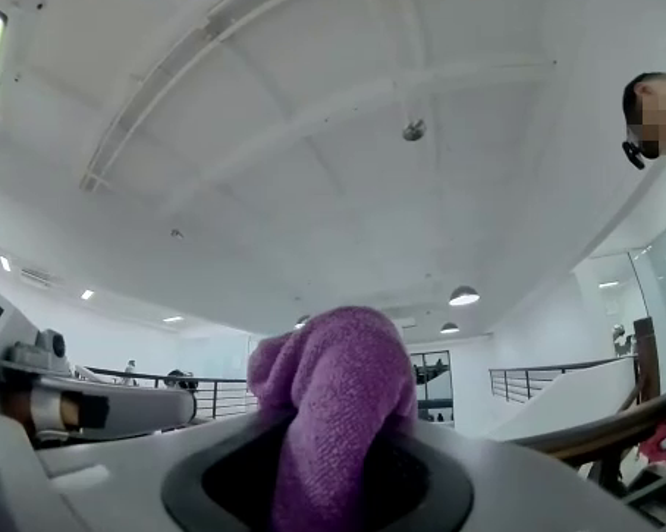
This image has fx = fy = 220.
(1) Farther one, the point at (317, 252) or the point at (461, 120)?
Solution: point at (317, 252)
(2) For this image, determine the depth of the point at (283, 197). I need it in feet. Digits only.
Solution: 10.0
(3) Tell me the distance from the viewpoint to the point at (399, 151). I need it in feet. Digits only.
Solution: 8.1
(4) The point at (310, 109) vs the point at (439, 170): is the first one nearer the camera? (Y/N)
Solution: Y
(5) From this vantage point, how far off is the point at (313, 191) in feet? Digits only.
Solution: 9.7
